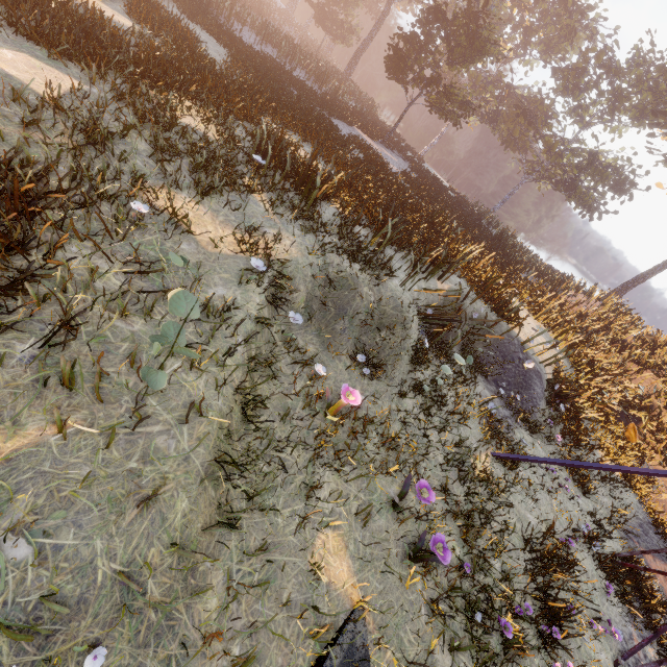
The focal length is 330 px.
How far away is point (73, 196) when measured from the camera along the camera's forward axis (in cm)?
388

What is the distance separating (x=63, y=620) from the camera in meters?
2.17

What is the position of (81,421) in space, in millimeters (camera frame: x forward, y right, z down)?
(2656, -2005, 701)

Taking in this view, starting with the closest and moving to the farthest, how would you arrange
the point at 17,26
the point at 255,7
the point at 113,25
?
the point at 17,26 → the point at 113,25 → the point at 255,7

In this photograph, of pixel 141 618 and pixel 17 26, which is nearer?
pixel 141 618

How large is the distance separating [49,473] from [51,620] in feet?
2.91

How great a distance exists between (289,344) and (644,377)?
19.8 metres

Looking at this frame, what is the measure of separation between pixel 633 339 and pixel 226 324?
21.9 metres

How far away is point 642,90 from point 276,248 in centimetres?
3900

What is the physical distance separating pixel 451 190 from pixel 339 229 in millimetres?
27748

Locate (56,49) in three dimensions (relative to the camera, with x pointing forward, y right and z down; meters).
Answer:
(5.95, -4.93, -5.06)

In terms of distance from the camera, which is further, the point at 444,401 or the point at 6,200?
the point at 444,401

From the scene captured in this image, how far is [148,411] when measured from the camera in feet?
9.84

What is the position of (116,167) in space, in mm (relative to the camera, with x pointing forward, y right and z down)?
(4590, -2991, -2288)

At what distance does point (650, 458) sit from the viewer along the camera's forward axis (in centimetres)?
1331

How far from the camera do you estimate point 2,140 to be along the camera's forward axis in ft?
13.2

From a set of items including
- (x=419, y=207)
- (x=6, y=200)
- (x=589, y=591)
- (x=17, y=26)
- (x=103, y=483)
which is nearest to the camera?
(x=103, y=483)

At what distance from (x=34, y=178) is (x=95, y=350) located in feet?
7.26

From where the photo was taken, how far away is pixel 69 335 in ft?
9.97

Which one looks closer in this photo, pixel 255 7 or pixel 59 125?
pixel 59 125

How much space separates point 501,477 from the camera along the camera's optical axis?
272 inches

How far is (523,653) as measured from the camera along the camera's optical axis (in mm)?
4480

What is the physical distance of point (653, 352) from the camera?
18188mm
